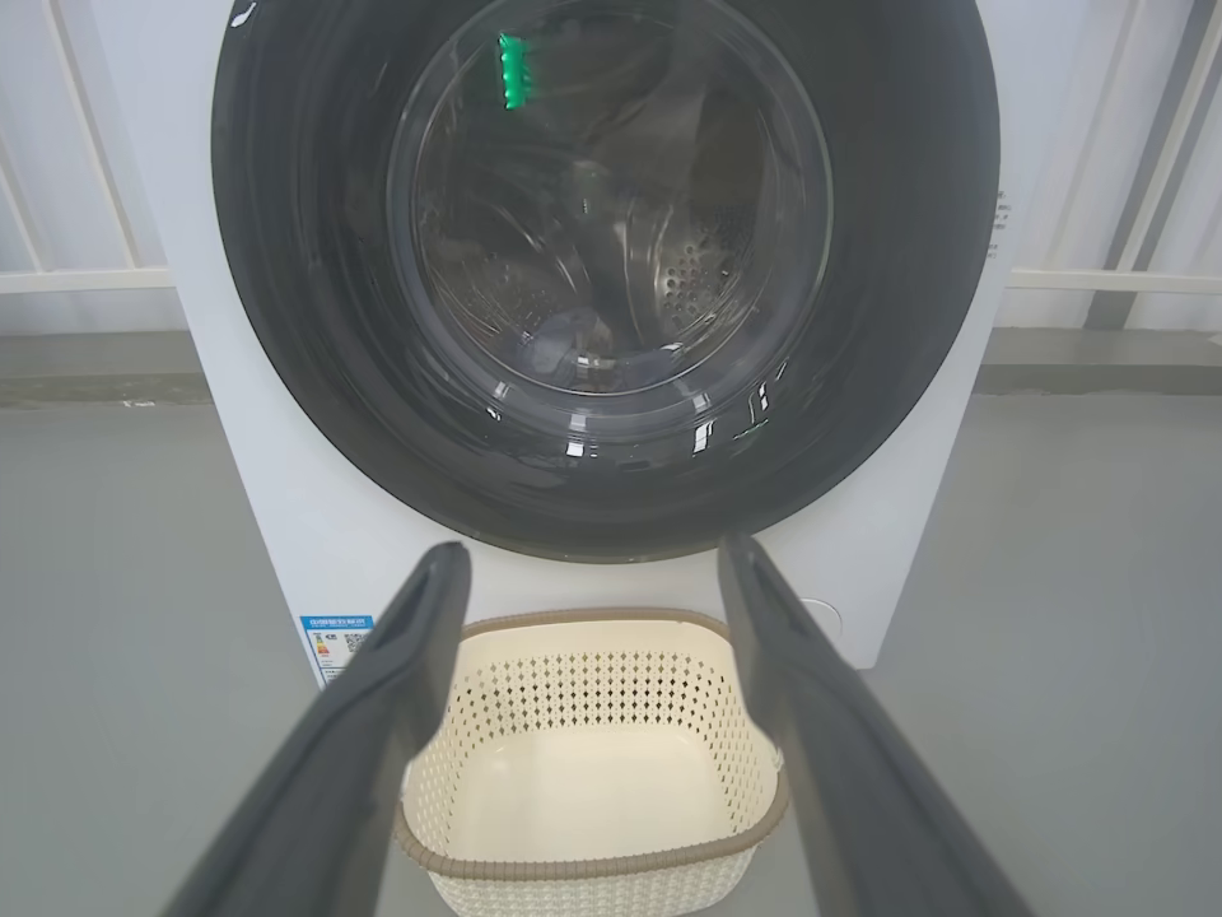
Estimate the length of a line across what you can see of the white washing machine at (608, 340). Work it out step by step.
Physical span ≈ 58.2 cm
Endpoints: (195, 340), (985, 340)
Span in the image = 985 − 195 = 790 px
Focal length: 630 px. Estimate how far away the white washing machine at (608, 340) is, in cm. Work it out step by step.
Distance = focal length × physical span ÷ span in the image = 630 × 58.2 ÷ 790 = 46.4 cm
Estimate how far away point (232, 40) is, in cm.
31.9
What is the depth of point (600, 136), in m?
0.406
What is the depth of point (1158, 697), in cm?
63.3
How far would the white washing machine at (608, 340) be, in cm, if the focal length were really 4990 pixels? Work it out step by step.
Distance = focal length × physical span ÷ span in the image = 4990 × 58.2 ÷ 790 = 367.6 cm
